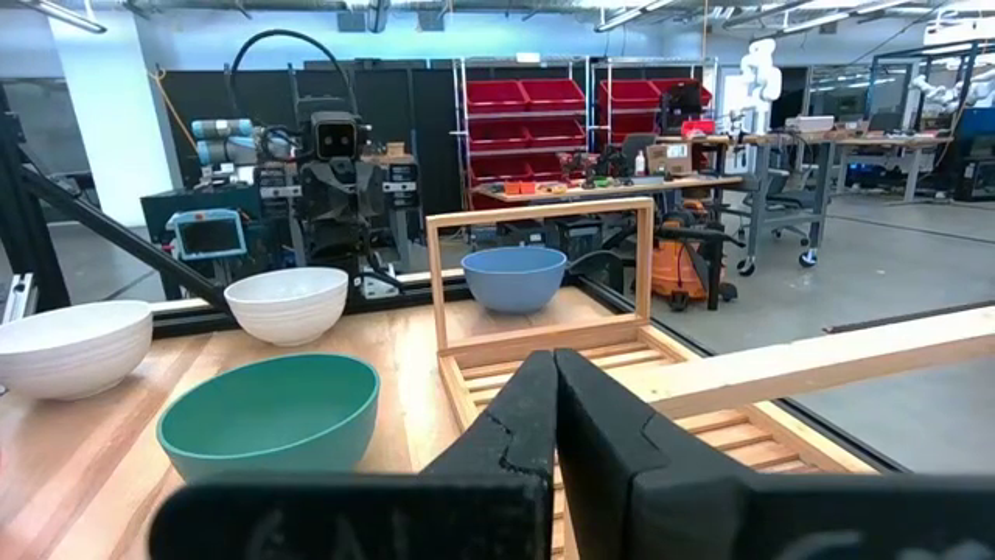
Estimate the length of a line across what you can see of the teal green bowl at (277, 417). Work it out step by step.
Real span ≈ 14.8 cm
Edges: (160, 424), (377, 408)
Apparent span = sqrt((377 - 160)^2 + (424 - 408)^2) = 218 px
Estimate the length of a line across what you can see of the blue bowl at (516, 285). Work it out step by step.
Real span ≈ 12.9 cm
Edges: (467, 280), (560, 280)
Apparent span = 560 - 467 = 93 px
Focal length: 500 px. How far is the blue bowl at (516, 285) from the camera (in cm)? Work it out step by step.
Distance from the camera = focal length * real span / apparent span = 500 * 12.9 / 93 = 69.4 cm
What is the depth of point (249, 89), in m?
3.60
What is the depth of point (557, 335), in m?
0.57
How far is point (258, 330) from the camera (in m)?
0.60
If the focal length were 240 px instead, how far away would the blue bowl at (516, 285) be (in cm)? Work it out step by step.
Distance from the camera = focal length * real span / apparent span = 240 * 12.9 / 93 = 33.3 cm
